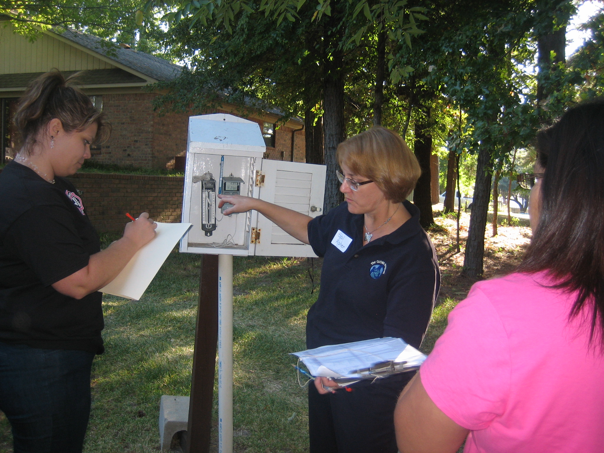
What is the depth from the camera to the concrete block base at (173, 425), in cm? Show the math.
Edges: (173, 395), (168, 450)
True size across the view ≈ 34.6 cm
Apparent size = √((173 − 168)² + (450 − 395)²) = 55 px
Focal length ≈ 450 px
Depth = focal length × true size / apparent size = 450 × 34.6 / 55 = 283.1 cm
